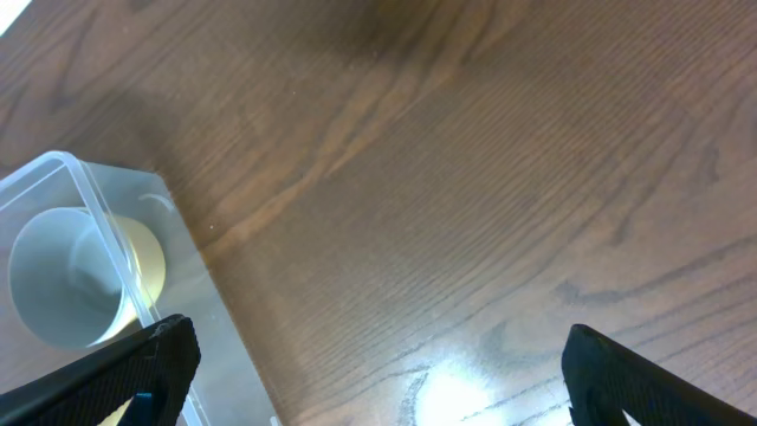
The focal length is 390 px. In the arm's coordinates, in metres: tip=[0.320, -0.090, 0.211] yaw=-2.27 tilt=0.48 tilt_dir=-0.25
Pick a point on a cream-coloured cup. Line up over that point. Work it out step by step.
Cream-coloured cup: at (72, 302)
Where the gripper would land: (437, 253)
Gap right in the image ≈ -0.333 m
Gap up in the image ≈ -0.051 m
Image right, in the arm's axes = (cos(yaw), sin(yaw)) = (cos(-2.27), sin(-2.27)) = (-0.644, -0.765)
Image up, in the arm's axes = (-sin(yaw), cos(yaw)) = (0.765, -0.644)
Move = gap right × image right + gap up × image up = -0.333 × (-0.644, -0.765) + (-0.051) × (0.765, -0.644) = (0.175, 0.288) m
Goal = tip + move = (0.320, -0.090) + (0.175, 0.288) = (0.495, 0.198) m
Length of the move = √(0.175² + 0.288²) = 0.337 m
Lined up before the move (within 0.02 m)? 0.337 ≥ 0.02, so no
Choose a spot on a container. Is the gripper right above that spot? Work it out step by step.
Container: at (59, 181)
Where the gripper would land: (437, 253)
Gap right in the image ≈ -0.292 m
Gap up in the image ≈ 0.057 m
Image right, in the arm's axes = (cos(yaw), sin(yaw)) = (cos(-2.27), sin(-2.27)) = (-0.644, -0.765)
Image up, in the arm's axes = (-sin(yaw), cos(yaw)) = (0.765, -0.644)
Move = gap right × image right + gap up × image up = -0.292 × (-0.644, -0.765) + 0.057 × (0.765, -0.644) = (0.232, 0.187) m
Goal = tip + move = (0.320, -0.090) + (0.232, 0.187) = (0.552, 0.097) m
Length of the move = √(0.232² + 0.187²) = 0.298 m
Lined up (within 0.02 m)? 0.298 ≥ 0.02, so no
